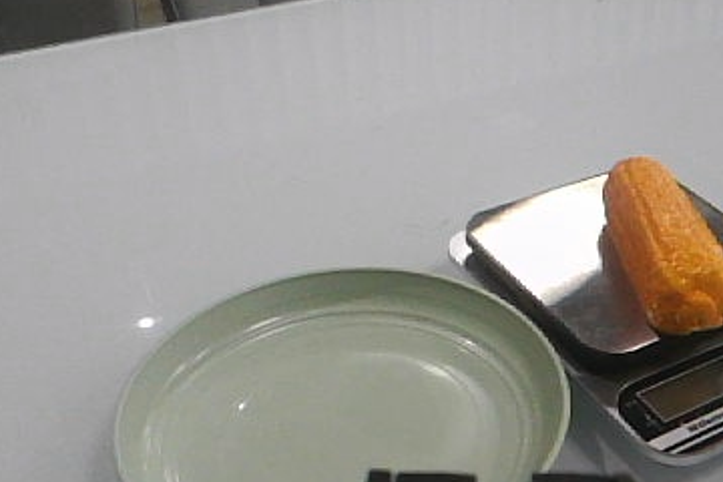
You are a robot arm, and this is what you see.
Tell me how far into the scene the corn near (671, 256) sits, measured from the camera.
about 447 mm

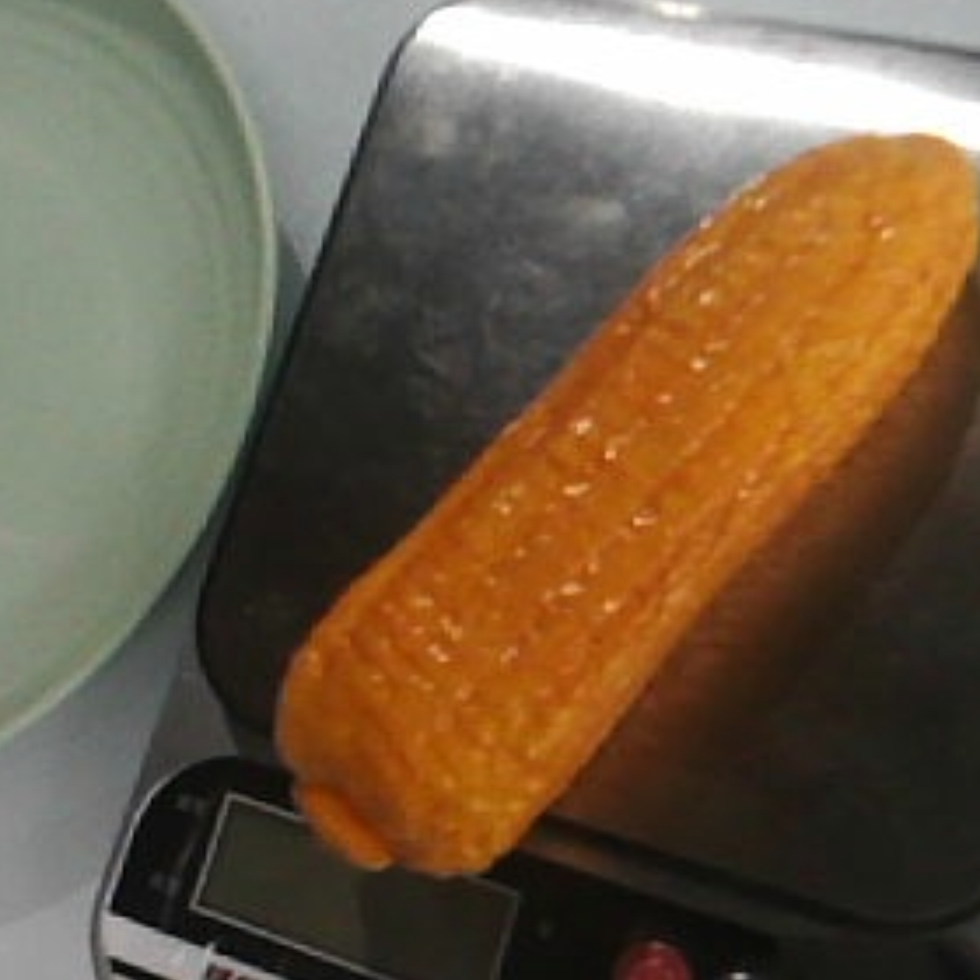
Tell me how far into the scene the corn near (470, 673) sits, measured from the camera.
about 238 mm

